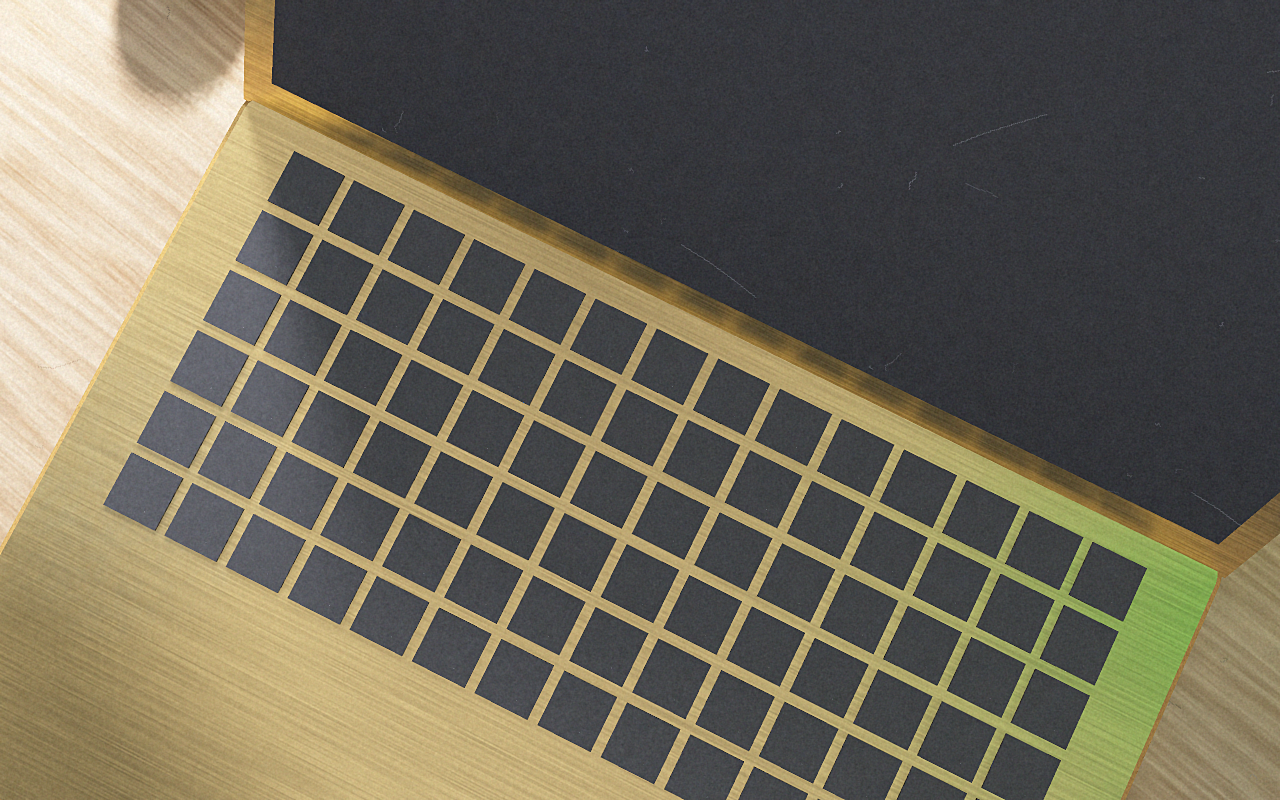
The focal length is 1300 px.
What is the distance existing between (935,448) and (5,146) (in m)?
0.282

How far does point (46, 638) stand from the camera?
0.351 metres

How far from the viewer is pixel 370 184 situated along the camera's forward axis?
0.366 meters

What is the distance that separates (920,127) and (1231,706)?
7.55 inches

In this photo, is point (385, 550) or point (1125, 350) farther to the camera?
point (385, 550)

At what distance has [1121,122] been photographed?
274 millimetres

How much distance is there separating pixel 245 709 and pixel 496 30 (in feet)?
0.625

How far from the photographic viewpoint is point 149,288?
14.26 inches

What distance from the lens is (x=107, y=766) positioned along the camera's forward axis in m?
0.348

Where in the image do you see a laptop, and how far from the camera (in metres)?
[671,410], 0.359 metres

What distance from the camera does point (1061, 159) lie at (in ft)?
0.936

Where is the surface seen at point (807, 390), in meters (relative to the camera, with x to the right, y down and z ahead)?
(0.046, -0.003, 0.360)

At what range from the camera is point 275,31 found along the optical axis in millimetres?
346

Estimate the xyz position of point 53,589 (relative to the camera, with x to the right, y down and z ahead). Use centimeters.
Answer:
(-16.0, 5.2, 35.3)

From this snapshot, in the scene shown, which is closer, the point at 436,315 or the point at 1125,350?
the point at 1125,350

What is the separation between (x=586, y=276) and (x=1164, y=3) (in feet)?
0.545

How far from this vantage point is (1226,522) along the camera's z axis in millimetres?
340
